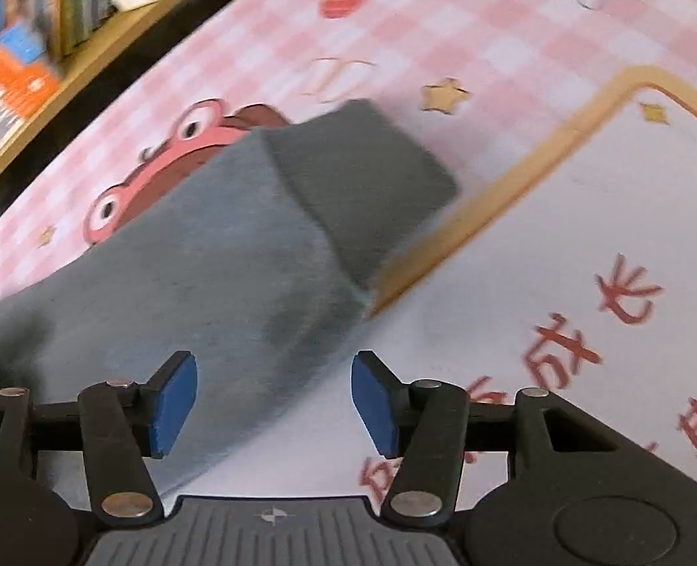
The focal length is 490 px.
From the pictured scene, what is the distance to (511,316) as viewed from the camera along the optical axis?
0.18 metres

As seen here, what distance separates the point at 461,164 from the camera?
0.716ft

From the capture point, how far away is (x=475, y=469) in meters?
0.17

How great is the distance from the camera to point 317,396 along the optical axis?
0.655 ft

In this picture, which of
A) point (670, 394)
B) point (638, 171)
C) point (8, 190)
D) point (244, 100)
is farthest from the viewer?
point (8, 190)

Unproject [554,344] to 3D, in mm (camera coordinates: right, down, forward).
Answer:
(77, 23, 171)

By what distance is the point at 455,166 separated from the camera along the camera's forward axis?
219 millimetres

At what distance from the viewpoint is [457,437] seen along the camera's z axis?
0.08m

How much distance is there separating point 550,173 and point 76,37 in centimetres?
45.8

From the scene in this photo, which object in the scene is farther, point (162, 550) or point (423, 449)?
point (423, 449)

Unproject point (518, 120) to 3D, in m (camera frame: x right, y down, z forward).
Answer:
(0.083, -0.074, 0.215)

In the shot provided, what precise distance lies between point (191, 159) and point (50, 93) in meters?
0.22

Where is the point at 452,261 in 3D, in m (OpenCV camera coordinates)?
(0.043, -0.009, 0.202)

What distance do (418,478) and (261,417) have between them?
13.8 centimetres

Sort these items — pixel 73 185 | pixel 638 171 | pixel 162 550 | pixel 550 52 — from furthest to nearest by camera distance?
1. pixel 73 185
2. pixel 550 52
3. pixel 638 171
4. pixel 162 550

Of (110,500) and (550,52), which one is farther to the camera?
(550,52)

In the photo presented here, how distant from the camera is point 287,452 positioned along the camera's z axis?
7.64 inches

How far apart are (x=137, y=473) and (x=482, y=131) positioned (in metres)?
0.21

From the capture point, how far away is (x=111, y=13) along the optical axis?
1.311ft

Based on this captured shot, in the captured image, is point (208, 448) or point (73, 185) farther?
point (73, 185)

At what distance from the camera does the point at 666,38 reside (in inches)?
7.67

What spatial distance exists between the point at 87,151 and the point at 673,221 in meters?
0.43
